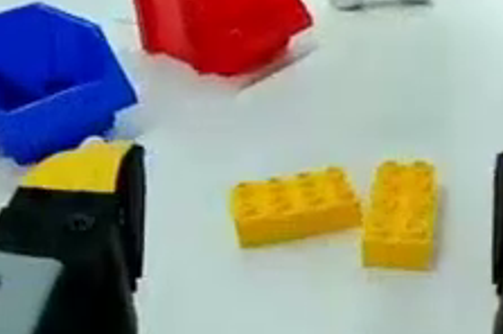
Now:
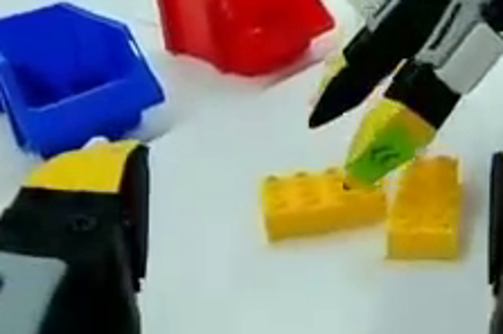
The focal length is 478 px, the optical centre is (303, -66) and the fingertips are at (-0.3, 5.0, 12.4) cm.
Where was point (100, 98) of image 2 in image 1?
[72, 100]
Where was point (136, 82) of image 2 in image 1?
[109, 83]
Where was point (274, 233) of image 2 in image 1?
[246, 241]
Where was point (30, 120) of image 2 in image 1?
[2, 124]
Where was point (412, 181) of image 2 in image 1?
[387, 187]
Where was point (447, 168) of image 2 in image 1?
[423, 174]
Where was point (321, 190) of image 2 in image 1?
[293, 196]
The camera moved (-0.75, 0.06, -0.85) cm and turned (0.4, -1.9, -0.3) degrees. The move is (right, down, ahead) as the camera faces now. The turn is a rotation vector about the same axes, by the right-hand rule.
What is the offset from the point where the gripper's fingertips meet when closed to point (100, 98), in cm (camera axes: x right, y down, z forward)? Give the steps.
Match in image 1: (72, 100)
Lens distortion: too large to triangulate
Depth ≈ 30.0 cm
Right of the camera ≈ -14.3 cm
Down from the camera ≈ 11.4 cm
Offset = (right, down, depth) − fingertips = (-14.3, 11.4, 30.0) − (-0.3, 5.0, 12.4) = (-14.0, 6.4, 17.6) cm
If I closed now, would that point be between the fingertips? no
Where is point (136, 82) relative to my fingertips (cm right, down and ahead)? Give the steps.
Match in image 1: (109, 83)
Lens distortion: too large to triangulate
Depth ≈ 32.4 cm
Right of the camera ≈ -12.3 cm
Down from the camera ≈ 10.8 cm
Offset = (right, down, depth) − fingertips = (-12.3, 10.8, 32.4) − (-0.3, 5.0, 12.4) = (-12.0, 5.8, 20.0) cm
If I closed now, would that point be between the fingertips? no
